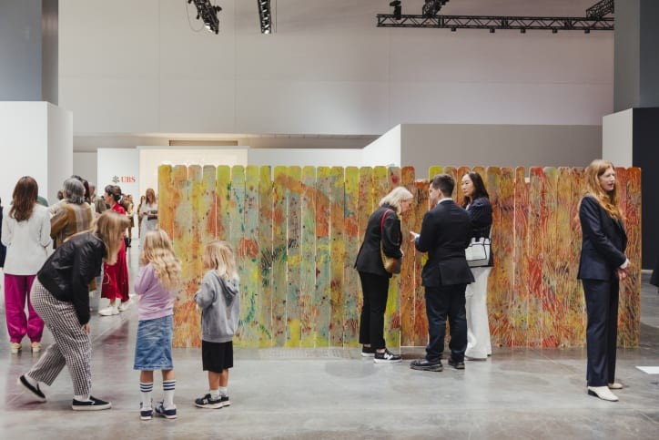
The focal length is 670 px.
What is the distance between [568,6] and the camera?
61.5 feet

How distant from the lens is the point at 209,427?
390 cm

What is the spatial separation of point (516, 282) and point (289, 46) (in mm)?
13631

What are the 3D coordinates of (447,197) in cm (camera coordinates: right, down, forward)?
(94, -18, 528)

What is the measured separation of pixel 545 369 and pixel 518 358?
0.37 meters

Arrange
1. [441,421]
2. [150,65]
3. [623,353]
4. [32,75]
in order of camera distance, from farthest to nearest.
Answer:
[150,65]
[32,75]
[623,353]
[441,421]

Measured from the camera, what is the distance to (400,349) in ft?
19.6

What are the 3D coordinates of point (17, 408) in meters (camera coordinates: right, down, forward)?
(-2.00, 1.21, 4.28)

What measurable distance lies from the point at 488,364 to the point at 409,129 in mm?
8525

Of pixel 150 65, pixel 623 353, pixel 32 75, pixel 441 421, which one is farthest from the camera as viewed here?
pixel 150 65

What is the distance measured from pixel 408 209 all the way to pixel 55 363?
3151 millimetres

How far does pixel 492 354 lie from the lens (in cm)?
580

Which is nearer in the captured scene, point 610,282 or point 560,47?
point 610,282

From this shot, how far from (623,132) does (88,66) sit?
1370cm

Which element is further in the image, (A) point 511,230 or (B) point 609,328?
(A) point 511,230

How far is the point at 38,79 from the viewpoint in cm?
961

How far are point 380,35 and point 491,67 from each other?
3231 mm

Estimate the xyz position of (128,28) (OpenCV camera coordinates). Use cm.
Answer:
(-551, -524, 1825)

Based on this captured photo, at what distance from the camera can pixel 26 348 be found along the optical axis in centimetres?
599

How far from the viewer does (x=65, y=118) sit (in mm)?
10211

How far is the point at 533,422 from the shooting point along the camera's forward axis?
4043mm

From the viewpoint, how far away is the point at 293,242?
602cm

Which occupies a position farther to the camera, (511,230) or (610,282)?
(511,230)
